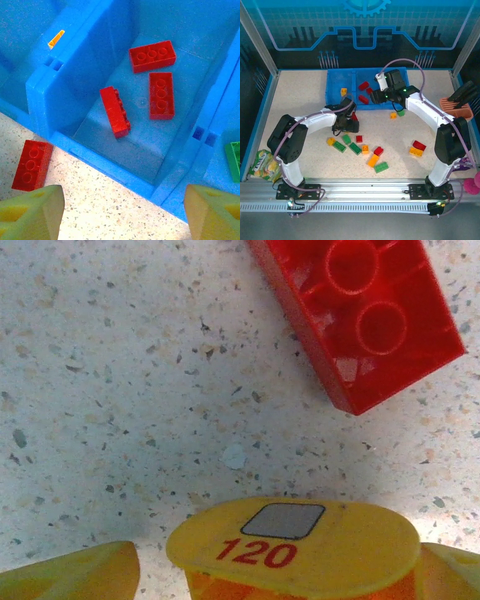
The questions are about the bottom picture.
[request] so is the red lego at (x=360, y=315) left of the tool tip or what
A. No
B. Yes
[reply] A
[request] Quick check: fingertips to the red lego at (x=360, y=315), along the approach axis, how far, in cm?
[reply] 1.4 cm
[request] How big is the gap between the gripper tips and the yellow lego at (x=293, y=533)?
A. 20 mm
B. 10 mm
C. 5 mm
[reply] A
